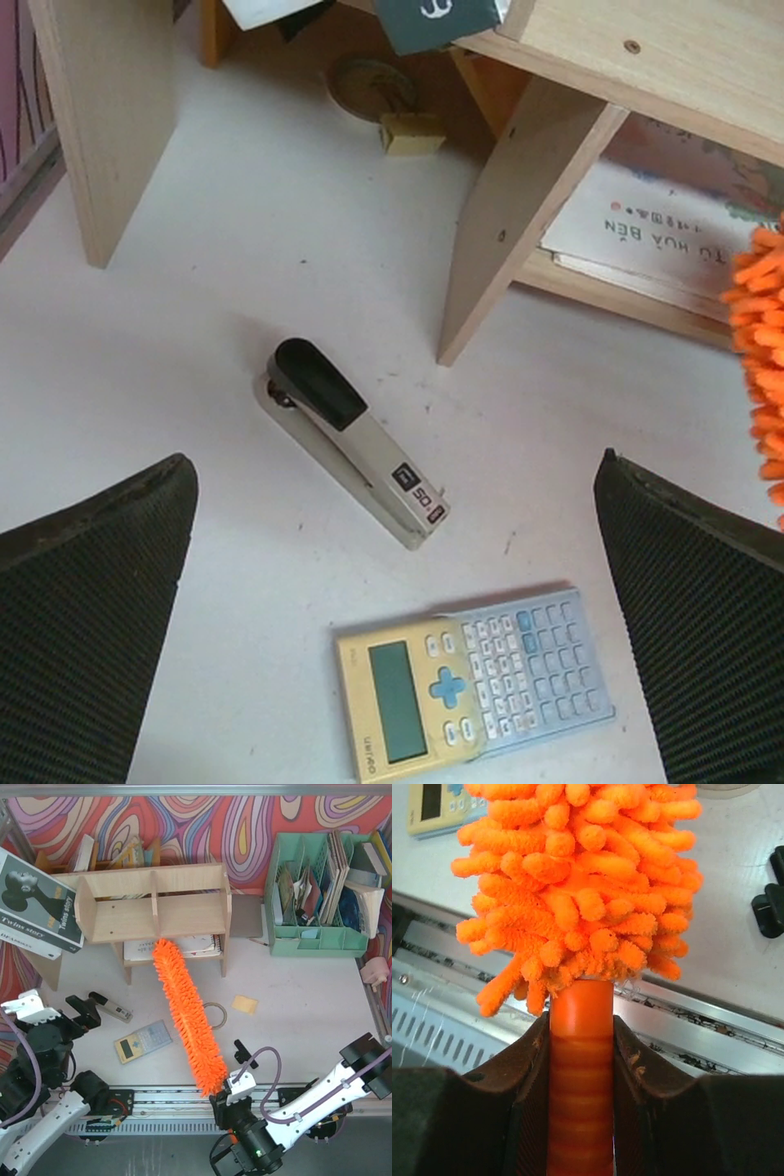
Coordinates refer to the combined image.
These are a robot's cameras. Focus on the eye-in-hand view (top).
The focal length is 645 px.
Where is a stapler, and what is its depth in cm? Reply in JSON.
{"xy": [355, 438], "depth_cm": 38.4}
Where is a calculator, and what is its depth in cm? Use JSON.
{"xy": [471, 680], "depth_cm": 36.9}
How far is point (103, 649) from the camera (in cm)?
10.3
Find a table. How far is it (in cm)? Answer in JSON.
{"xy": [288, 572], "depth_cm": 38.4}
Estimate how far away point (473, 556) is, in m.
0.42
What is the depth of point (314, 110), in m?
0.56
